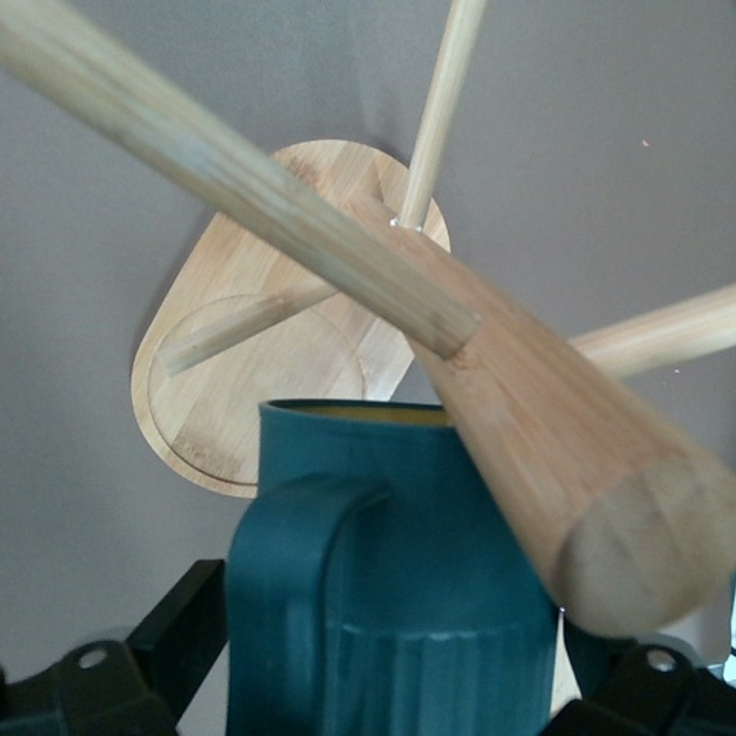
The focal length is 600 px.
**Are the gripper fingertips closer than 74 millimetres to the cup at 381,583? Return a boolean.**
true

